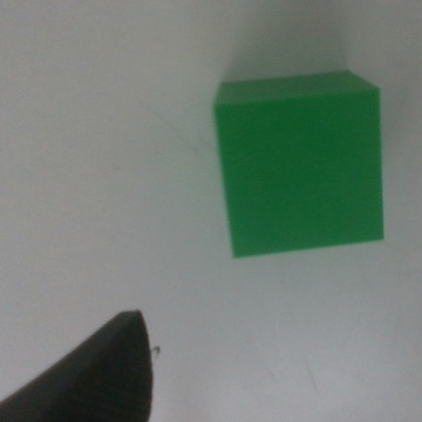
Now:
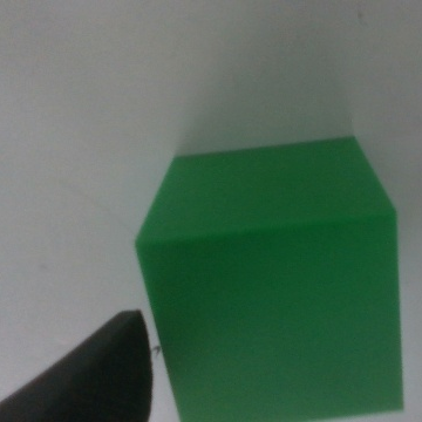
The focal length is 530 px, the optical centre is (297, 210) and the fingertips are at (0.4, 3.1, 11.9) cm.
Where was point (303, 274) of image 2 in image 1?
[315, 133]
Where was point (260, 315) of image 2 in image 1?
[286, 162]
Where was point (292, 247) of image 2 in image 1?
[309, 114]
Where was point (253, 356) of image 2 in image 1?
[280, 192]
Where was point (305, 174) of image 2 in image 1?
[315, 85]
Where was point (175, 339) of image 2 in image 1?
[235, 174]
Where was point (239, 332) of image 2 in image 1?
[272, 174]
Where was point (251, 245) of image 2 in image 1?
[283, 112]
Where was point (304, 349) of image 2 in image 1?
[314, 188]
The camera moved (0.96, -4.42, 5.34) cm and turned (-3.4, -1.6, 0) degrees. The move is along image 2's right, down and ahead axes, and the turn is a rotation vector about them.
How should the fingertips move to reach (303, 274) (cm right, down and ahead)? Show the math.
Same point in image 1: (315, 133)
Lens distortion: small
With the camera's turn undone = (315, 133) rotated by (3.4, 1.6, 0) degrees = (330, 100)
Shift in y = 100 − 274 = -174 px
Pixels from centre = 100 − 210 = -110 px
Depth = (focal length × move down − pixels from centre × move ahead) / shift = (530 × (-4.42) − (-110) × 5.34) / (-174) = (-2342.6 − (-587.4)) / (-174) = -1755.2 / (-174) = 10.1 cm
Right of the camera = (x − centre x) × depth / focal length = (303 − 297) × 10.1 / 530 = 0.1 cm
Down from the camera = (y − centre y) × depth / focal length = (274 − 210) × 10.1 / 530 = 1.2 cm
Offset = (right, down, depth) − fingertips = (0.1, 1.2, 10.1) − (0.4, 3.1, 11.9) = (-0.3, -1.9, -1.8) cm
Between the fingers? no
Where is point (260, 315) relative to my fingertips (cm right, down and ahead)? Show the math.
Same point in image 1: (286, 162)
Lens distortion: small
With the camera's turn undone = (286, 162) rotated by (3.4, 1.6, 0) degrees = (301, 130)
Shift in y = 130 − 315 = -185 px
Pixels from centre = 130 − 210 = -80 px
Depth = (focal length × move down − pixels from centre × move ahead) / shift = (530 × (-4.42) − (-80) × 5.34) / (-185) = (-2342.6 − (-427.2)) / (-185) = -1915.4 / (-185) = 10.4 cm
Right of the camera = (x − centre x) × depth / focal length = (260 − 297) × 10.4 / 530 = -0.7 cm
Down from the camera = (y − centre y) × depth / focal length = (315 − 210) × 10.4 / 530 = 2.1 cm
Offset = (right, down, depth) − fingertips = (-0.7, 2.1, 10.4) − (0.4, 3.1, 11.9) = (-1.1, -1.0, -1.5) cm
Between the fingers? maybe
